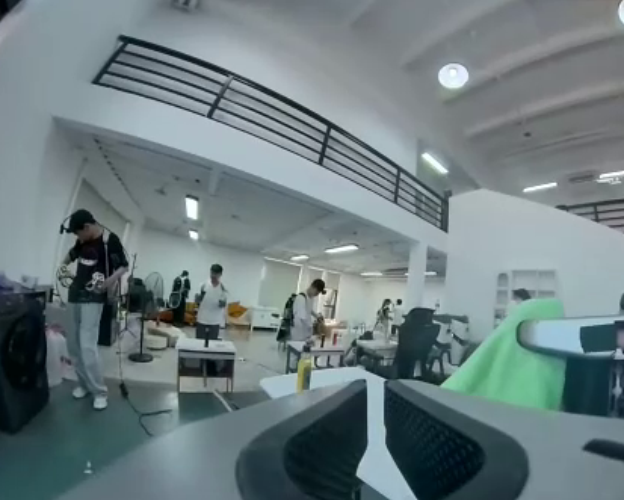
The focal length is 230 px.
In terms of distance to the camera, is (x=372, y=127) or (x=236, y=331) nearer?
(x=372, y=127)

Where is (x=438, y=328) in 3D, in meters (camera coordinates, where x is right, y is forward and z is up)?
(1.182, 1.842, -0.748)

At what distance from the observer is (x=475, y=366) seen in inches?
5.74

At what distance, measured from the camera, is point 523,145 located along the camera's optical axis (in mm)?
4167

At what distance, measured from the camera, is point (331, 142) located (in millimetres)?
3194

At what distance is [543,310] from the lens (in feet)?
0.403

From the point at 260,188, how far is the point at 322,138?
111.0cm

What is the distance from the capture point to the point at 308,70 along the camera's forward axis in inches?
123.27

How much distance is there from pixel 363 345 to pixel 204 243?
4.827 meters

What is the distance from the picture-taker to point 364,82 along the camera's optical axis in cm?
355.2

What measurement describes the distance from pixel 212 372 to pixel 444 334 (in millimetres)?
2921

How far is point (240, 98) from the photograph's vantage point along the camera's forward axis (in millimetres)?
2619

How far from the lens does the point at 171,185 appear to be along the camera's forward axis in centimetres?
355.3

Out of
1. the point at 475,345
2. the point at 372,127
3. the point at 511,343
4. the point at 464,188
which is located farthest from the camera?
the point at 464,188

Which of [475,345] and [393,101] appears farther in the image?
[393,101]

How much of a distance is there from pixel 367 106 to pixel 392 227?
2.241m

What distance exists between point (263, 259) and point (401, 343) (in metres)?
5.212

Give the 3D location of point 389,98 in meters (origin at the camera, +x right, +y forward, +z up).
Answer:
(1.308, 3.757, 2.908)

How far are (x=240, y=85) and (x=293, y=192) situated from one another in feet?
5.167

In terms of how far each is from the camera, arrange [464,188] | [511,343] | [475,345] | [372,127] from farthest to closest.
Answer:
[464,188] → [372,127] → [475,345] → [511,343]

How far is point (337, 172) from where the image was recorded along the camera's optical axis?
9.741 ft

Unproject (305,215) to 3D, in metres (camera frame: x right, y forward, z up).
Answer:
(-0.109, 3.901, 0.589)

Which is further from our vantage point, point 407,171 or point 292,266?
point 292,266
